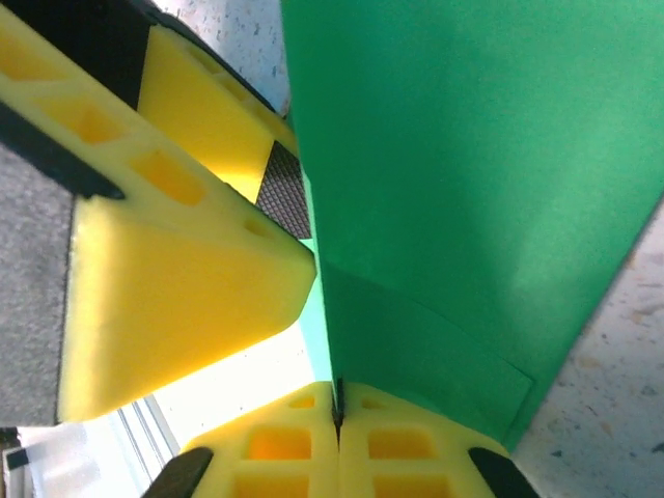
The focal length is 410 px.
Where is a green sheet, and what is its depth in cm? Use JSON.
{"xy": [480, 137], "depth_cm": 8.0}
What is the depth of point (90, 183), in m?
0.04
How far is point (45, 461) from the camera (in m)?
0.53
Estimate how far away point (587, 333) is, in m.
0.07
